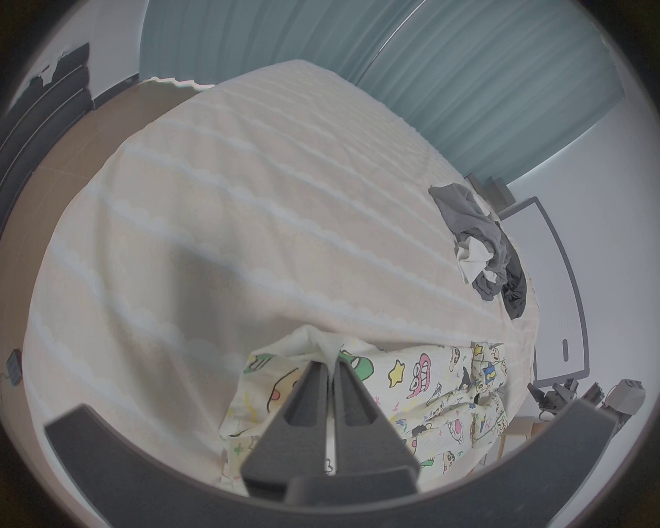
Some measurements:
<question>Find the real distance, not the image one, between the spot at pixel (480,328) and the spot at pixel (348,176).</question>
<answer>As the crow flies, the spot at pixel (480,328) to the spot at pixel (348,176) is 454 millimetres.</answer>
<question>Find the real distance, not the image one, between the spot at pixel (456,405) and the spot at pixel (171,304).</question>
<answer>As the crow flies, the spot at pixel (456,405) to the spot at pixel (171,304) is 372 millimetres.</answer>
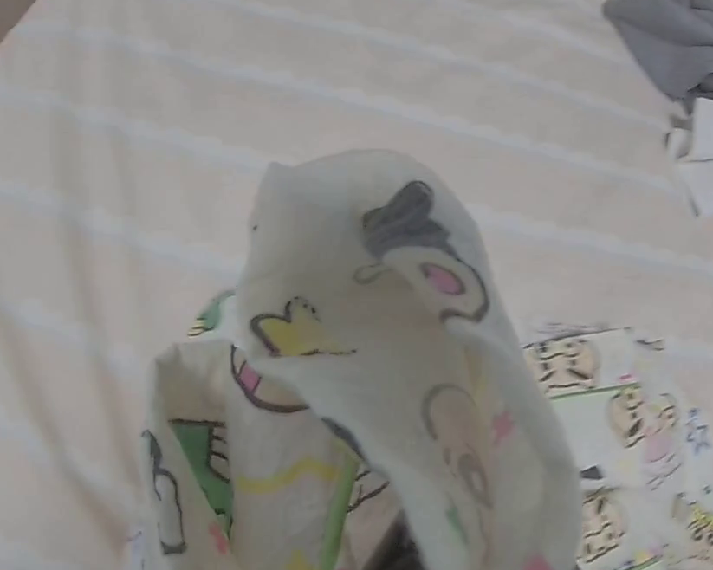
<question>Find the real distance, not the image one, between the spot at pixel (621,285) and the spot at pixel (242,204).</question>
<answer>As the crow flies, the spot at pixel (621,285) to the spot at pixel (242,204) is 290 millimetres.</answer>
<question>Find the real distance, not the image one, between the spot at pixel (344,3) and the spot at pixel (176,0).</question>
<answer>As the crow flies, the spot at pixel (344,3) to the spot at pixel (176,0) is 160 millimetres.</answer>
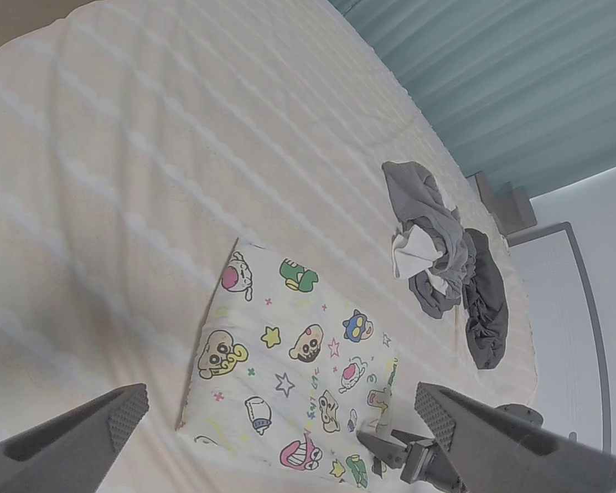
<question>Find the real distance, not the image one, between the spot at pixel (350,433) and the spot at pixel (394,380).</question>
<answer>As the crow flies, the spot at pixel (350,433) to the spot at pixel (394,380) is 166 millimetres.</answer>
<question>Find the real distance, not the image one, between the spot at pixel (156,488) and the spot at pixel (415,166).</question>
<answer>As the crow flies, the spot at pixel (156,488) to the spot at pixel (415,166) is 704 millimetres.</answer>
